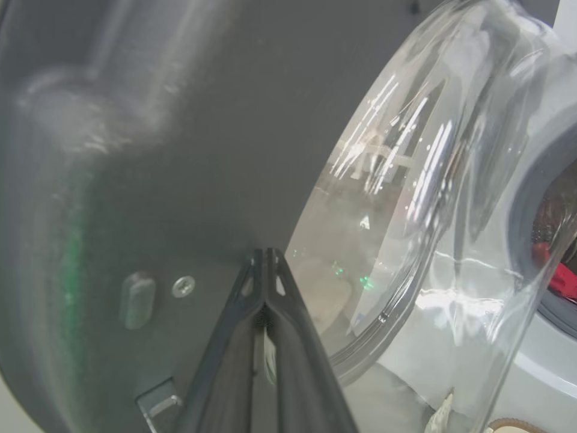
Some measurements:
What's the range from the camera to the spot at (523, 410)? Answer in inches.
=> 18.5 inches
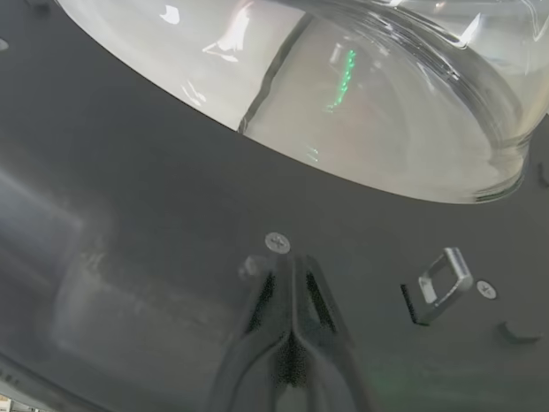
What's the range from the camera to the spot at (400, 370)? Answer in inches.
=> 4.7 inches
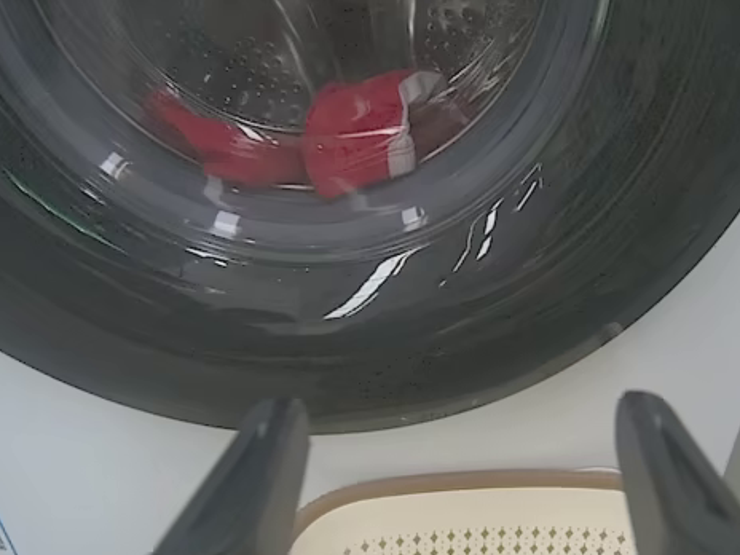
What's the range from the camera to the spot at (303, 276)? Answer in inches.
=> 17.7 inches
